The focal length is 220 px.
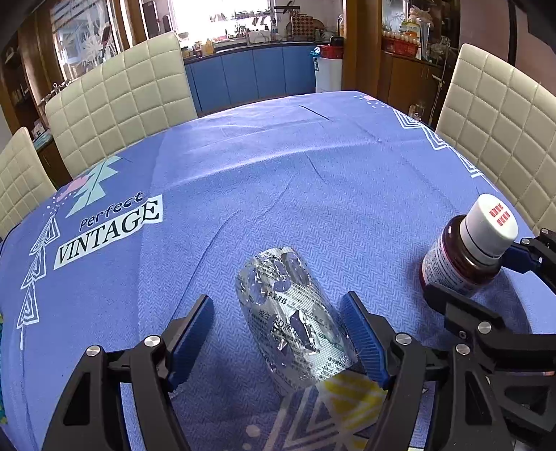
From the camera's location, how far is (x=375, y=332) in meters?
0.077

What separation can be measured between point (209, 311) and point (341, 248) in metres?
0.094

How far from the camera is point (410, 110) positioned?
1383 mm

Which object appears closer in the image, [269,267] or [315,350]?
[315,350]

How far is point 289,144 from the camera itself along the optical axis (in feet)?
0.789

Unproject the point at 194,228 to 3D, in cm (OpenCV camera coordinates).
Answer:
(-6.7, 0.2, 17.1)

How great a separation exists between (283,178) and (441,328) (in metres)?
0.176

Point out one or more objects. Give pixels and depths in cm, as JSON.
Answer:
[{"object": "blue-clothed worktop", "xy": [277, 173], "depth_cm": 20.7}, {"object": "foil blister pack", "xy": [292, 317], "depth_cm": 10.0}]

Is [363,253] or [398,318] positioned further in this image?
[363,253]

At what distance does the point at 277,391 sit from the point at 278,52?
3.080 metres

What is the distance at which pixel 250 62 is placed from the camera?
7.210 feet

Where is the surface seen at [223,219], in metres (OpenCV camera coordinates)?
(-0.044, -0.005, 0.174)

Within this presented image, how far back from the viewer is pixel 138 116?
41.4 cm

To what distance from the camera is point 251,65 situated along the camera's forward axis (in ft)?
7.295

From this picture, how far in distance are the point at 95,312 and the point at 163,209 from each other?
4.53 inches

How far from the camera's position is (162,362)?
6.2 cm

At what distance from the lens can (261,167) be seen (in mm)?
216

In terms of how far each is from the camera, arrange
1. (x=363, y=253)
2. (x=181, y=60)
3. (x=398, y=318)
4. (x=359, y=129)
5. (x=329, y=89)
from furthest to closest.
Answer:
(x=329, y=89)
(x=181, y=60)
(x=359, y=129)
(x=363, y=253)
(x=398, y=318)
